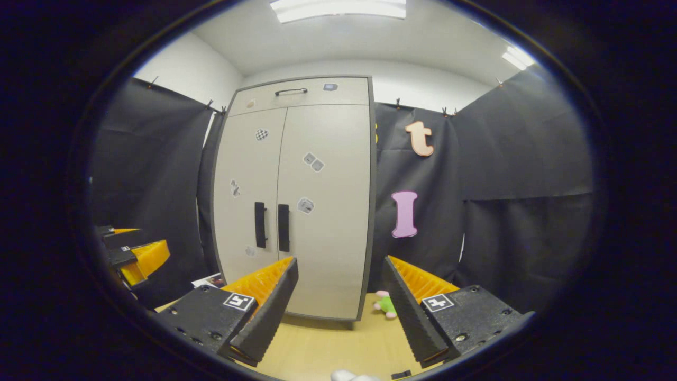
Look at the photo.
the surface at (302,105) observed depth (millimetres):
467
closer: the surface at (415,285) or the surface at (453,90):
surface at (415,285)
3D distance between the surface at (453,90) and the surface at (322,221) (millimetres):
1832
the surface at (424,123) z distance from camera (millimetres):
1026
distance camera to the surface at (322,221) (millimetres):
441
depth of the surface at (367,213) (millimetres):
434
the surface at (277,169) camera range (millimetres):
455
